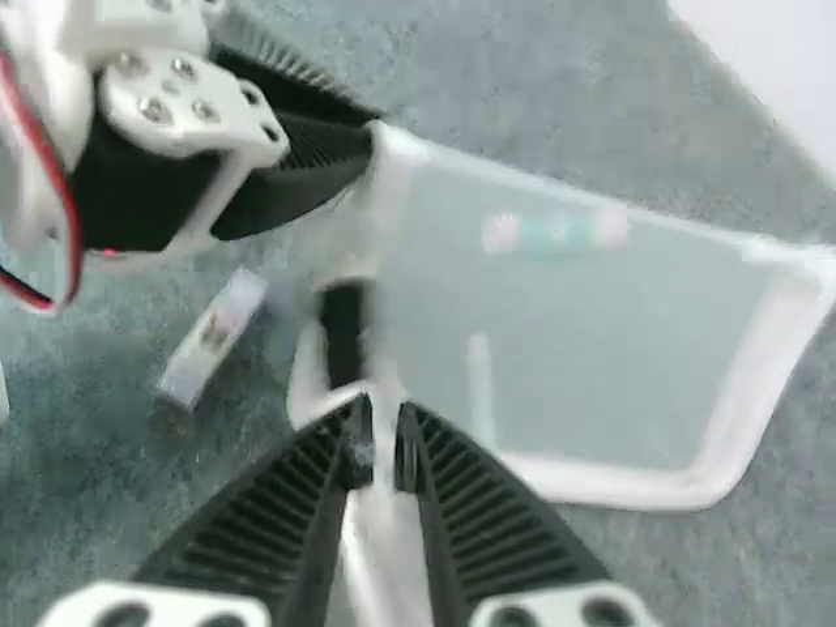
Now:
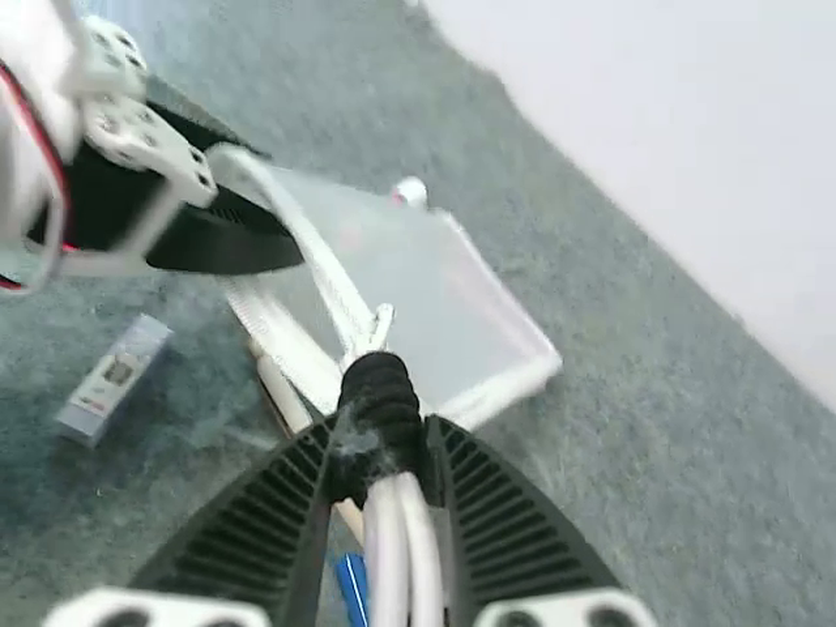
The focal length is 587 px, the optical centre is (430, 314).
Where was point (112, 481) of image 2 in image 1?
[211, 447]
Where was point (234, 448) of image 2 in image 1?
hidden
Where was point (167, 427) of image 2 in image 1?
[263, 390]
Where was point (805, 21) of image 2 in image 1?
out of view
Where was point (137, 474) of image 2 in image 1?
[235, 440]
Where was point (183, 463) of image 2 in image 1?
[278, 429]
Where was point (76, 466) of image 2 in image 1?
[176, 431]
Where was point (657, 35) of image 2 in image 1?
out of view
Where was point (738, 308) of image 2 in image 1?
out of view
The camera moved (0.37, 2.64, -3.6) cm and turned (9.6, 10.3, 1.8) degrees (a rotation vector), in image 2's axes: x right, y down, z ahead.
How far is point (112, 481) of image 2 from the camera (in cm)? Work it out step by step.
In image 1: (211, 447)
Lens distortion: small
Corrected for the turn = (211, 447) rotated by (-9.6, -10.3, -1.8) degrees = (69, 584)
Shift in y = 584 − 481 = 103 px
Pixels from centre = 584 − 314 = 270 px
Depth = (focal length × move down − pixels from centre × move ahead) ÷ shift = (587 × 2.64 − 270 × (-3.6)) ÷ 103 = (1549.68 − (-972)) ÷ 103 = 2521.68 ÷ 103 = 24.5 cm
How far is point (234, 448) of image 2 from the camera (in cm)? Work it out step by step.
In image 1: hidden, so can't triangulate
Estimated depth ≈ 27.1 cm
